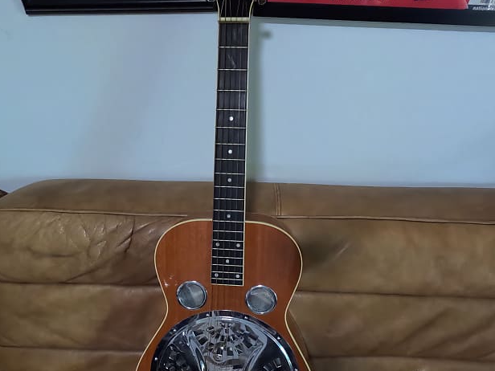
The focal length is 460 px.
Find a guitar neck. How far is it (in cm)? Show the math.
Location: (231, 153)
Edges: (226, 283), (233, 23)
Apparent span = √((233 - 226)² + (283 - 23)²) = 260 px
True span ≈ 43.4 cm
Depth = focal length · true span / apparent span = 460 · 43.4 / 260 = 76.8 cm
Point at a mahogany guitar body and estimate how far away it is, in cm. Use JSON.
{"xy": [239, 352], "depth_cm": 80.5}
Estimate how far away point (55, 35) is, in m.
0.870
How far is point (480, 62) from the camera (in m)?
0.856
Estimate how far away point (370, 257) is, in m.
0.812
